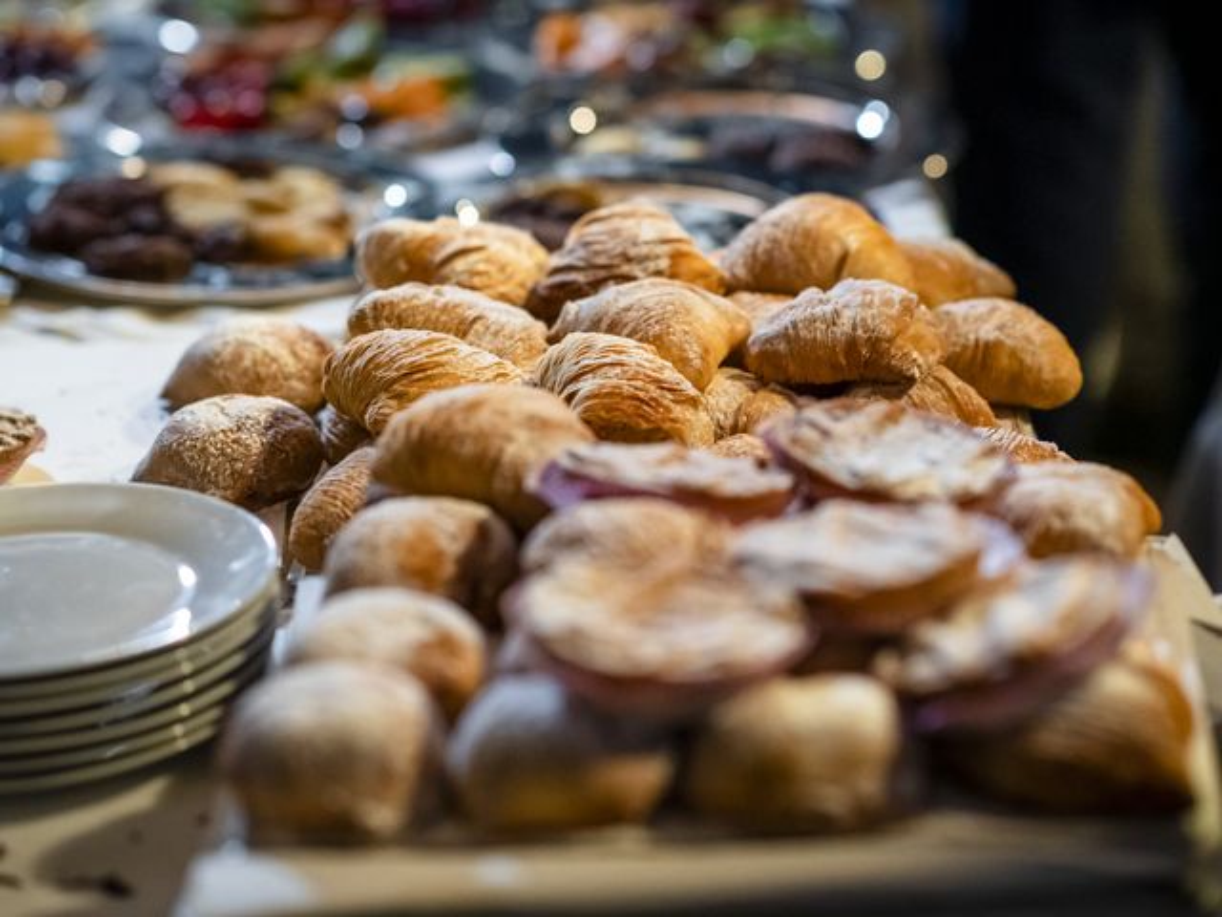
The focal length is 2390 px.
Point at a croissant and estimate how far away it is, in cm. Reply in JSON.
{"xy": [1095, 746], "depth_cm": 73.7}
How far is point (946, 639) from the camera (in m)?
0.748
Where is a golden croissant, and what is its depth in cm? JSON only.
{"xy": [453, 319], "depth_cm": 109.4}
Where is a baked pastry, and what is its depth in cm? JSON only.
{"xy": [655, 633], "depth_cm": 74.2}
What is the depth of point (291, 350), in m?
1.168
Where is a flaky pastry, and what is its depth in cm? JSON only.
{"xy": [846, 337], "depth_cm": 104.1}
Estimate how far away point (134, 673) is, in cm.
83.8
